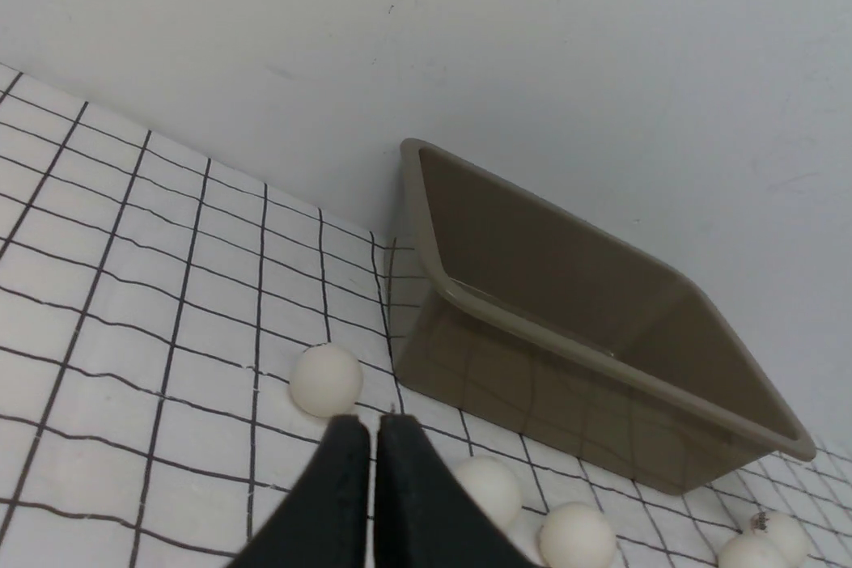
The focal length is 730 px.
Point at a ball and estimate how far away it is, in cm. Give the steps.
Location: (327, 376)
Opposite edges: (310, 413), (343, 348)
Size in pixels = √((343 - 310)² + (413 - 348)²) = 73 px
Actual size ≈ 3.9 cm
Depth = focal length × actual size / size in pixels = 730 × 3.9 / 73 = 39.0 cm
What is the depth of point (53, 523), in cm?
27.6
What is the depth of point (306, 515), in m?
0.084
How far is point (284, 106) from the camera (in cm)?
55.2
